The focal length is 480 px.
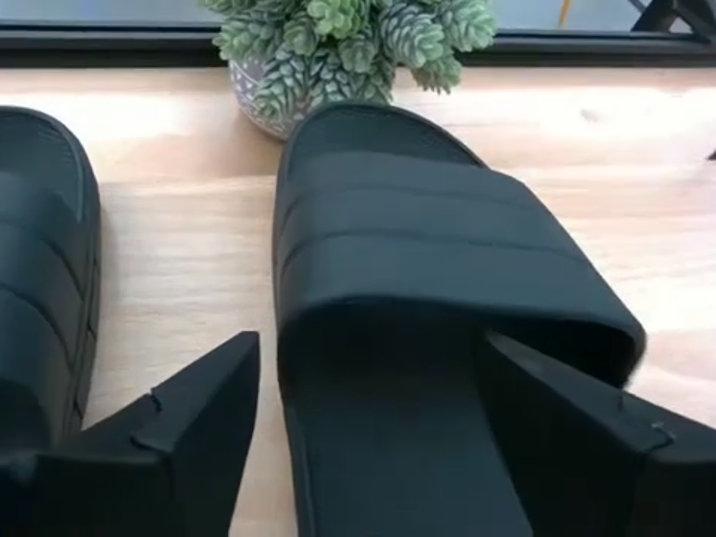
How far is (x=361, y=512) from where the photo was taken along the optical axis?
0.118 meters

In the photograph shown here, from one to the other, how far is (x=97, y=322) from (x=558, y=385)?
0.439 ft

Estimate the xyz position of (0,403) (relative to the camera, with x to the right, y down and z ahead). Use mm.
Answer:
(-70, 27, 90)

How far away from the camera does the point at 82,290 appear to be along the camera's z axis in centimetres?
13.3

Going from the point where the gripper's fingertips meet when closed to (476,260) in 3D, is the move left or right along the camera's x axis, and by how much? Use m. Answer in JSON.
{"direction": "right", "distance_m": 0.026}

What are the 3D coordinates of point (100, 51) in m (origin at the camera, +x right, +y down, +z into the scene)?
(-0.156, -0.131, 0.282)

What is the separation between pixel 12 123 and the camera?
6.23 inches

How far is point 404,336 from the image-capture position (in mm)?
121

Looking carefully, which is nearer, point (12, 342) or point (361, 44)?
point (12, 342)

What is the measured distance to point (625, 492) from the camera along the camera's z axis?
6.3 cm

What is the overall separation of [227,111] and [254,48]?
0.087m

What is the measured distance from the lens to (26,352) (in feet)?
0.306

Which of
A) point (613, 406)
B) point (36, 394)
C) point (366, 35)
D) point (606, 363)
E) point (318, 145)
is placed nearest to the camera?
point (613, 406)

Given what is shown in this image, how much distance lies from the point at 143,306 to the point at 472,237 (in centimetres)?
10.9

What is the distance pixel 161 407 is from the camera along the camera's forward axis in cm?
6.8

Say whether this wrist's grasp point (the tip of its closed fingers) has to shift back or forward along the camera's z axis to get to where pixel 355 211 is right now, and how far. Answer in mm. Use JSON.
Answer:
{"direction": "forward", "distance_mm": 20}

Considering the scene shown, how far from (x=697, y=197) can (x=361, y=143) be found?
0.183 meters

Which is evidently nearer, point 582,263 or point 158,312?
point 582,263

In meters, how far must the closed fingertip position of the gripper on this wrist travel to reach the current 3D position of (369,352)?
0.013

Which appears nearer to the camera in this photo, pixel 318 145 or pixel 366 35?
pixel 318 145

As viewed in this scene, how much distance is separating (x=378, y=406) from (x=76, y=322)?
8.4 cm

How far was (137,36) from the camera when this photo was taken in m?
0.282

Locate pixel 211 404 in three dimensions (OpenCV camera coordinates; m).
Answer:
(-0.022, 0.021, 0.071)

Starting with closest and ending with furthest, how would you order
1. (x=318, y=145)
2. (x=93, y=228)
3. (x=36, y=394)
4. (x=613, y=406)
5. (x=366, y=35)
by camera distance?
(x=613, y=406), (x=36, y=394), (x=93, y=228), (x=318, y=145), (x=366, y=35)

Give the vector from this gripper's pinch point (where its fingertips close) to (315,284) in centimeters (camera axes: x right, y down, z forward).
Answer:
(-1.3, -1.7, 0.1)

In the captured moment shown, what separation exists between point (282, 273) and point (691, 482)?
0.299ft

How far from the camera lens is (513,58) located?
0.370 meters
